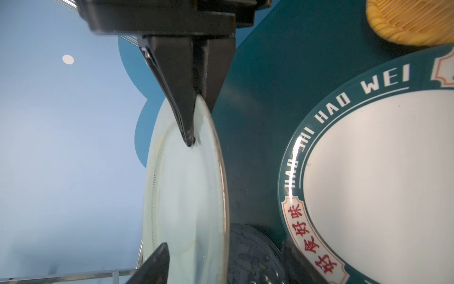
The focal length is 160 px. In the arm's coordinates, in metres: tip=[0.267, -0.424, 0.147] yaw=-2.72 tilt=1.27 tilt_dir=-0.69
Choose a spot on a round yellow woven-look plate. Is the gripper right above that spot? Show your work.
Round yellow woven-look plate: pixel (409, 22)
Spot straight below the gripper: (323, 253)
Gap right in the image ≈ 0.138 m
Gap up in the image ≈ 0.167 m
Image right, in the arm's axes = (cos(yaw), sin(yaw)) = (cos(-2.72), sin(-2.72)) = (-0.912, -0.409)
Image up, in the arm's axes = (-sin(yaw), cos(yaw)) = (0.409, -0.912)
Move = gap right × image right + gap up × image up = 0.138 × (-0.912, -0.409) + 0.167 × (0.409, -0.912) = (-0.058, -0.209) m
New position = tip + move = (0.267, -0.424) + (-0.058, -0.209) = (0.209, -0.633) m
Distance to move = √((-0.058)² + (-0.209)²) = 0.217 m
Lined up (within 0.02 m)? 0.217 ≥ 0.02, so no
